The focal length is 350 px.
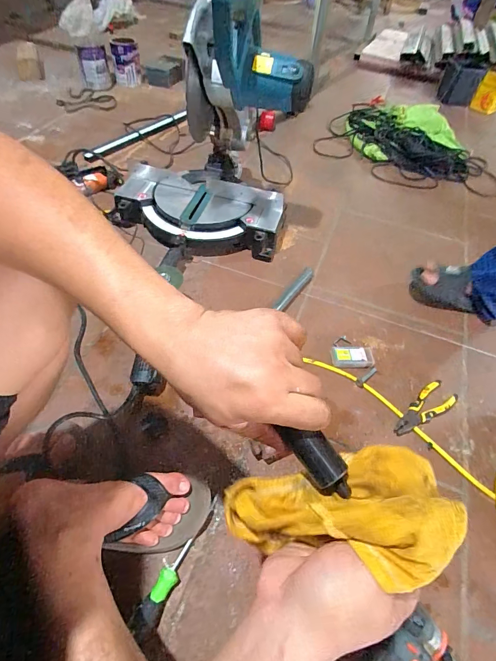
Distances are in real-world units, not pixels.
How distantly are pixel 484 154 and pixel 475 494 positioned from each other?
1.48 metres

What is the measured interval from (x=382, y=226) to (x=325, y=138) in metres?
0.61

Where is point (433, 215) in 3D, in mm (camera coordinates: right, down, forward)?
(633, -389, 1215)

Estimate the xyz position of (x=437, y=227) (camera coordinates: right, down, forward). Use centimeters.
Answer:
(63.0, -34.2, 118.8)

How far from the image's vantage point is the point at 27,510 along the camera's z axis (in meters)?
0.43

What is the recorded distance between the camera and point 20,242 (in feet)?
0.86

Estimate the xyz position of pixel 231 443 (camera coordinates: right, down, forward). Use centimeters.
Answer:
(-3.2, 21.7, 66.7)

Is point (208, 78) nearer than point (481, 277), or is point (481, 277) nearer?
point (208, 78)

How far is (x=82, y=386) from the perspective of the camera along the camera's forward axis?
2.317ft

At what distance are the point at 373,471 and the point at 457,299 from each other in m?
0.79

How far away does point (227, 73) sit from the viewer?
0.77 meters

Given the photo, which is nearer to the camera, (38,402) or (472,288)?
(38,402)

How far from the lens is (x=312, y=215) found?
3.772ft

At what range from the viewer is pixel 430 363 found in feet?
2.67

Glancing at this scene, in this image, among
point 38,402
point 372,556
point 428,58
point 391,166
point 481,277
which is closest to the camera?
point 372,556

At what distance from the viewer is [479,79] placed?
182.1 centimetres

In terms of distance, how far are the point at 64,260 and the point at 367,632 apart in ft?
1.07

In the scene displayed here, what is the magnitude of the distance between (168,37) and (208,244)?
194.7 centimetres

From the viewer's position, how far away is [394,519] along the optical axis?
0.748ft

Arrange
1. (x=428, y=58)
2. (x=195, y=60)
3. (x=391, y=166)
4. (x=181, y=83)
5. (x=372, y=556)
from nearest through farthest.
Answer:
(x=372, y=556), (x=195, y=60), (x=391, y=166), (x=181, y=83), (x=428, y=58)

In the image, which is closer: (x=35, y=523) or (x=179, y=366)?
(x=179, y=366)

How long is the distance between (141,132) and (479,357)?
1374 millimetres

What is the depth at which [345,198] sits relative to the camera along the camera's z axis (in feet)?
4.00
